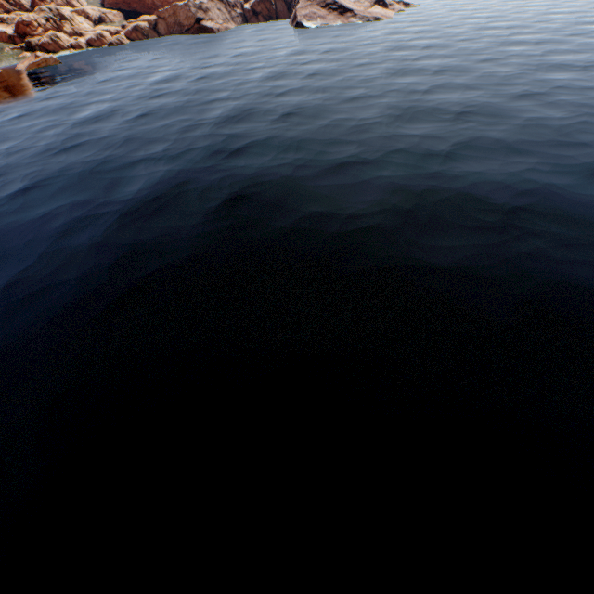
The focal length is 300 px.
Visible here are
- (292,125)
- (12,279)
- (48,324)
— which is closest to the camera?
(48,324)

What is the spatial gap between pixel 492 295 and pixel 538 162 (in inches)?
686

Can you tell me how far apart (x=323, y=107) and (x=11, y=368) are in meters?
40.0

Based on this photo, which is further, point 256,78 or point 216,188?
point 256,78

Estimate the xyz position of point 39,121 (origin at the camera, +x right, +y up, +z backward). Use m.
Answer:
(-35.83, 24.46, -41.31)

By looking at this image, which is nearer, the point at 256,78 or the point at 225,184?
the point at 225,184

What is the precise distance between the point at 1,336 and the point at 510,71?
6473 cm

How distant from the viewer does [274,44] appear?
74062 millimetres

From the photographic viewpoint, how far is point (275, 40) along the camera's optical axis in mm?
78062

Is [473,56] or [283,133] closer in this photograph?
[283,133]

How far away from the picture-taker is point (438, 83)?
41625mm

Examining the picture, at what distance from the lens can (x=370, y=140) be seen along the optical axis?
1167 inches

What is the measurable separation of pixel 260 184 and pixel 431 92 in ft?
101

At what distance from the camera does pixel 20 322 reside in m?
16.0

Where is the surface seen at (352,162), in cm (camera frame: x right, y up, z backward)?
(494, 1199, -2656)

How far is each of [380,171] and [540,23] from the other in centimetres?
8702

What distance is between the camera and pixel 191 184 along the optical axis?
25625 millimetres

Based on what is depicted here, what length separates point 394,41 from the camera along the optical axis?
217 feet

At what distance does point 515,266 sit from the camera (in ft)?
54.3

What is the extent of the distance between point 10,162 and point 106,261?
24952 millimetres

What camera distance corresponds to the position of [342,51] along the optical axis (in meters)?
62.0

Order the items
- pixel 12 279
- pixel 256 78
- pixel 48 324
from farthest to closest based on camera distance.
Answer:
1. pixel 256 78
2. pixel 12 279
3. pixel 48 324

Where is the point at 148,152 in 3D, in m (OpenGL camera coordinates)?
(-15.60, 15.12, -31.11)
